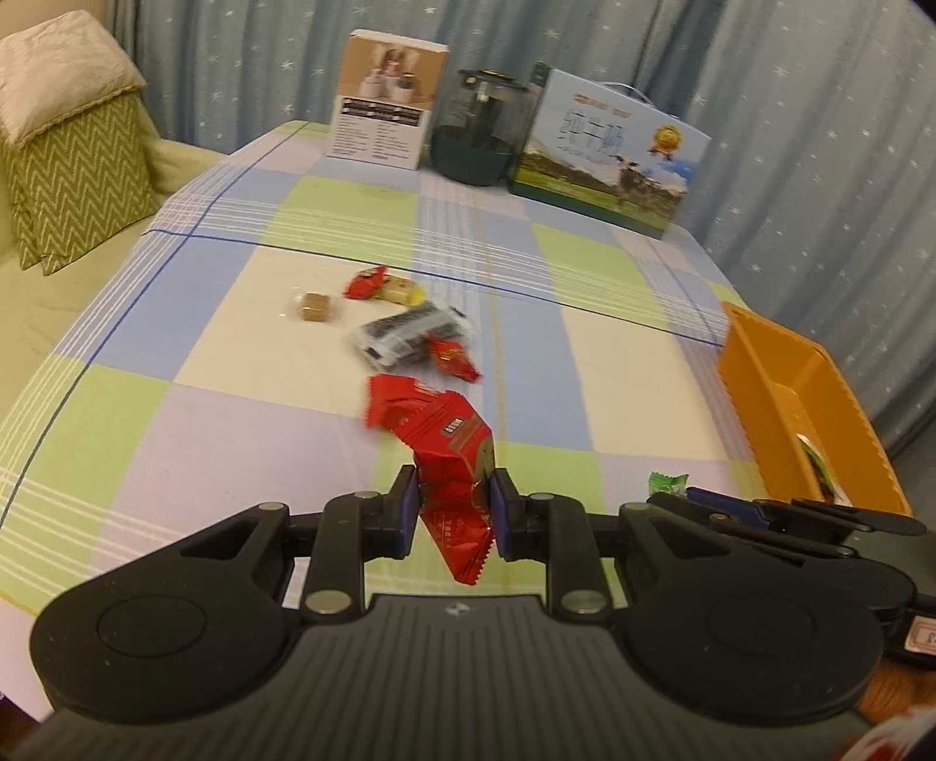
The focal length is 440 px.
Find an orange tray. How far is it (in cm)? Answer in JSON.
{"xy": [784, 384], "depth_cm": 44.5}
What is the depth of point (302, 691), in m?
0.041
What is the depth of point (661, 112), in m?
0.507
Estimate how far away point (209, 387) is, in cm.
25.1
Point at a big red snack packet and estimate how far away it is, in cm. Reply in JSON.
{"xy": [450, 439], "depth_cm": 14.6}
